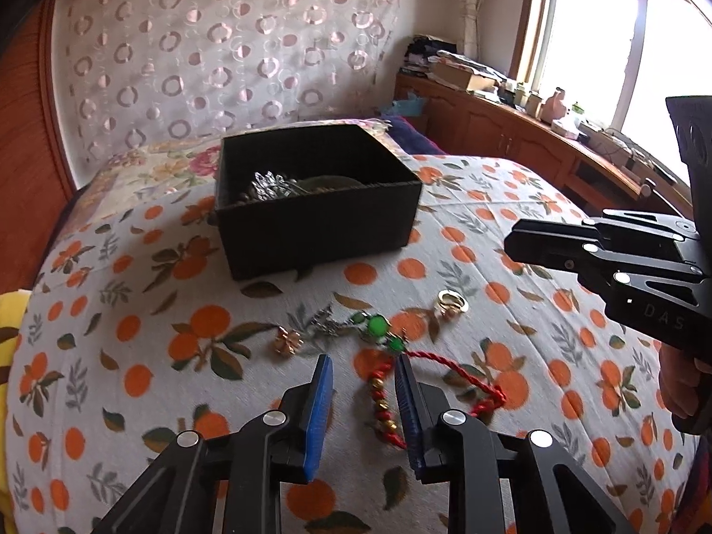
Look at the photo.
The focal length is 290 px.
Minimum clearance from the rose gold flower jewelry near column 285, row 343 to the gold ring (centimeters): 8.6 cm
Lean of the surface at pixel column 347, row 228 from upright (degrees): 2 degrees
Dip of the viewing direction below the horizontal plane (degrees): 44 degrees
